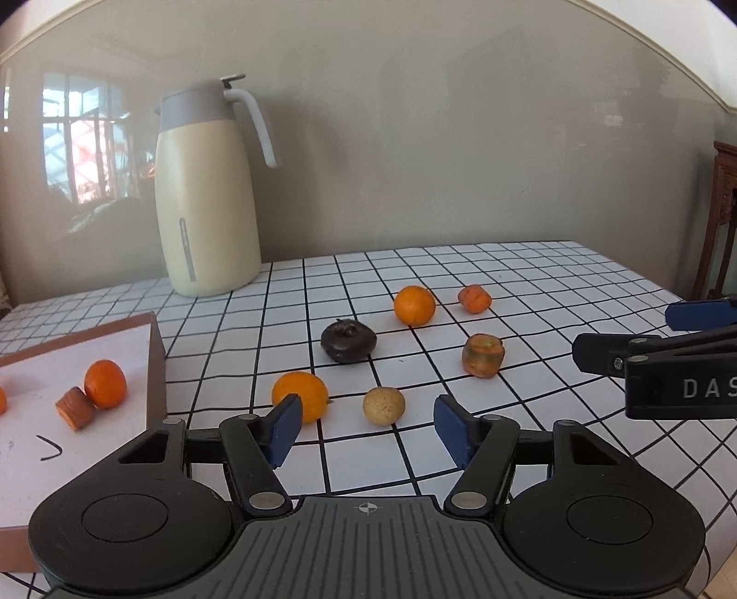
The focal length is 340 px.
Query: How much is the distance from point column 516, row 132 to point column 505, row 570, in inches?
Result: 25.6
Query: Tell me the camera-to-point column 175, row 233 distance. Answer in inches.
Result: 14.1
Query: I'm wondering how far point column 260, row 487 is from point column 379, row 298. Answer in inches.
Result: 12.9
